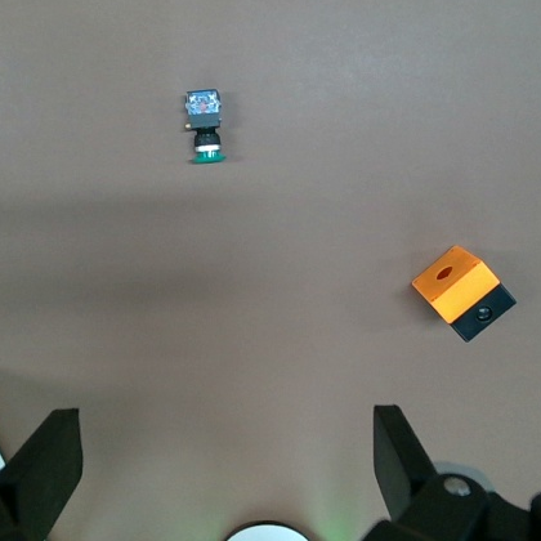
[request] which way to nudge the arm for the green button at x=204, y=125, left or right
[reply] left
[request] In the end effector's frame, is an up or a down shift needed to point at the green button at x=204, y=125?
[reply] up
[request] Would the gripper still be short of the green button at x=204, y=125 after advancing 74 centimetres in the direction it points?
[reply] no
